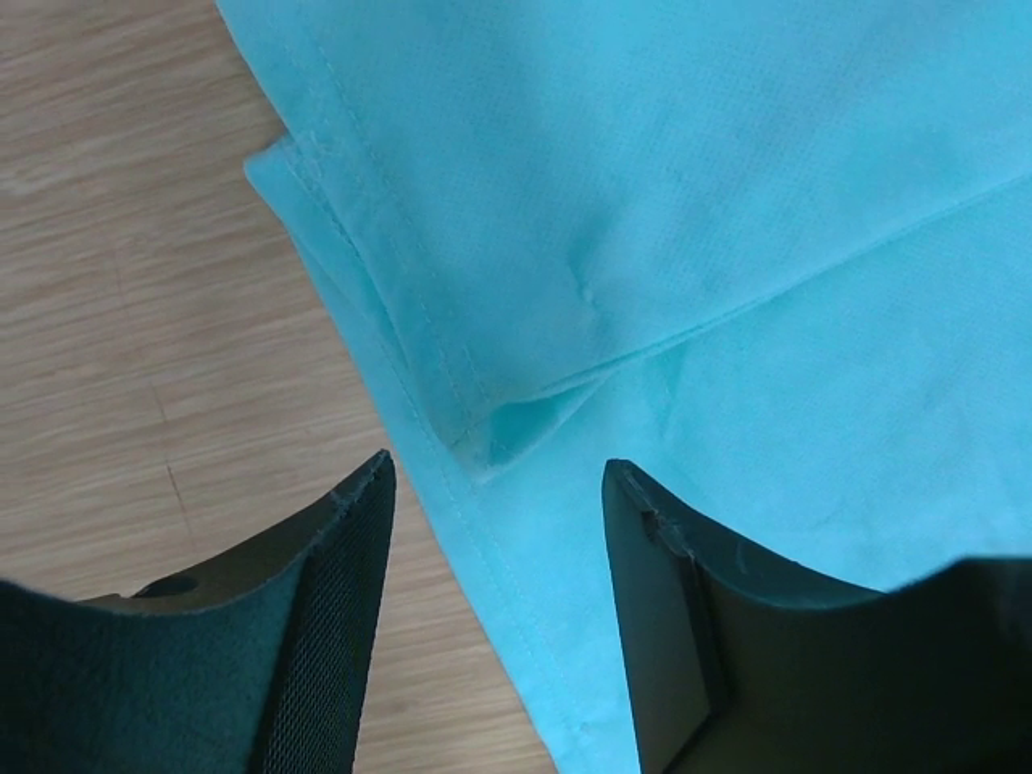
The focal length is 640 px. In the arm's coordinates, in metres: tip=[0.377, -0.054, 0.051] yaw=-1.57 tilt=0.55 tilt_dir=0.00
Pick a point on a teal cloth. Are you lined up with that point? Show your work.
Teal cloth: pixel (711, 242)
Where the gripper would land: (504, 412)
Offset right in the image: about 0.055 m
Offset up in the image: about 0.049 m
Image right, in the arm's axes = (cos(yaw), sin(yaw)) = (cos(-1.57), sin(-1.57)) = (0.001, -1.000)
Image up, in the arm's axes = (-sin(yaw), cos(yaw)) = (1.000, 0.001)
Move = offset right * image right + offset up * image up = 0.055 * (0.001, -1.000) + 0.049 * (1.000, 0.001) = (0.049, -0.055) m
New position = tip + move = (0.377, -0.054) + (0.049, -0.055) = (0.426, -0.109) m
Distance to move = sqrt(0.049^2 + (-0.055)^2) = 0.074 m
Lined up (within 0.02 m)? 0.074 >= 0.02, so no
